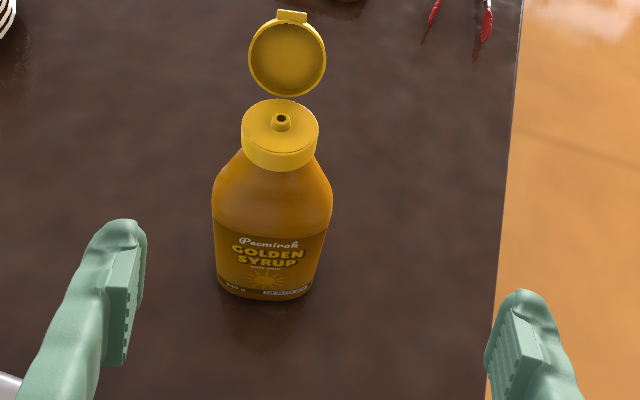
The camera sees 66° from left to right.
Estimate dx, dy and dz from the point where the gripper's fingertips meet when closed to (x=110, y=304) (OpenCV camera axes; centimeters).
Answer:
(-5.6, -0.6, -4.2)

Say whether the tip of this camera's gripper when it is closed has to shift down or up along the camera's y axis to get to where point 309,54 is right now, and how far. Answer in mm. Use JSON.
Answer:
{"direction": "up", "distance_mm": 106}

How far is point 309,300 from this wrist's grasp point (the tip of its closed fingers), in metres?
0.202

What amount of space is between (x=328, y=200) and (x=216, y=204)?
64mm

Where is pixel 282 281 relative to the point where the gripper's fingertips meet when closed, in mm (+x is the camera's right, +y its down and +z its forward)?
(-26, 22, 162)

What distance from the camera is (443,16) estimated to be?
604mm

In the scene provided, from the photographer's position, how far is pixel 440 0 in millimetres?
590

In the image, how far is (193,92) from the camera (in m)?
0.475

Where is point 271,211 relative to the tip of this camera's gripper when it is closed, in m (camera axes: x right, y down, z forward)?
(-0.027, -0.027, 0.097)

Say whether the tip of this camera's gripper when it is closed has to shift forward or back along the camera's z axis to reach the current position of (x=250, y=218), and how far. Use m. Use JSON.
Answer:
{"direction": "forward", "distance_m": 0.101}

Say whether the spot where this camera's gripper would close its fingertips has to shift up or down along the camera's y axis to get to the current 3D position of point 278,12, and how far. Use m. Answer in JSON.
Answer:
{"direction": "up", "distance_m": 0.120}

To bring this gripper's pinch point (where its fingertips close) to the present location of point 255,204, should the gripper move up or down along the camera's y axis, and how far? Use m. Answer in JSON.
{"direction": "up", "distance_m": 0.031}

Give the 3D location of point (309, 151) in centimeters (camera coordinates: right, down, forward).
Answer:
(-0.5, -2.4, 24.1)

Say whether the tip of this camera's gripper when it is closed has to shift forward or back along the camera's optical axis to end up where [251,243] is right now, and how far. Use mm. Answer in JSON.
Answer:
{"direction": "forward", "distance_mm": 120}

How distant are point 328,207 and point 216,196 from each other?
0.064 m

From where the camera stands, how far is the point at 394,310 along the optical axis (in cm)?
37.6

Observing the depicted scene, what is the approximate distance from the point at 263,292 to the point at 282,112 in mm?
151

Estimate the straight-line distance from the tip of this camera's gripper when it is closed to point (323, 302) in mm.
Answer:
203

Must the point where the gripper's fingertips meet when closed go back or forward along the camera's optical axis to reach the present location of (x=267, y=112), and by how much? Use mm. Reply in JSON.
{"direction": "forward", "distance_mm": 72}

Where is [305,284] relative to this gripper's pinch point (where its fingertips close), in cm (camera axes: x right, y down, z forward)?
(-1.1, 2.7, 17.8)
